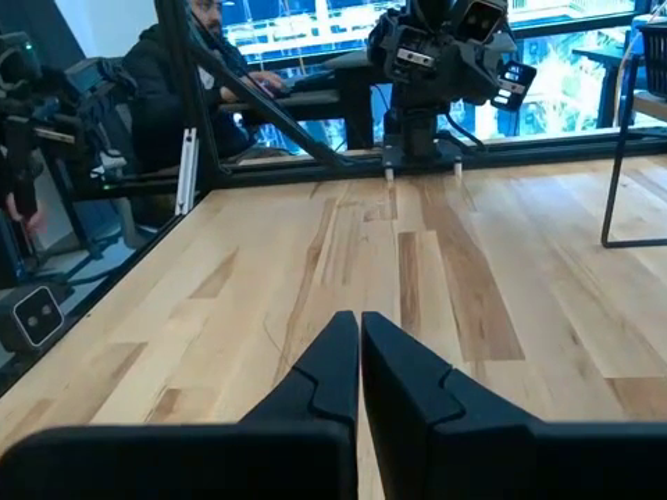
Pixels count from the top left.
Question: I need to know: is the point at x=171, y=368 over 60 cm from the camera?
Answer: No.

Question: I need to know which is nearer the camera, the point at x=648, y=153 or the point at x=235, y=410.
Answer: The nearer one is the point at x=235, y=410.

Question: The point at x=655, y=165 and the point at x=506, y=274: which one is nearer to the camera?
Answer: The point at x=506, y=274, it seems.

Question: In this picture, how far from the camera is the point at x=291, y=197?
Answer: Close to 65.1 cm.

Question: Work out how far the point at x=600, y=340 is from the camera's viewpoint.
Answer: It's roughly 32.5 cm from the lens.

Question: In three-dimensional space, how far apart are the point at x=171, y=368 and the point at x=291, y=197?
Answer: Approximately 35.6 cm.

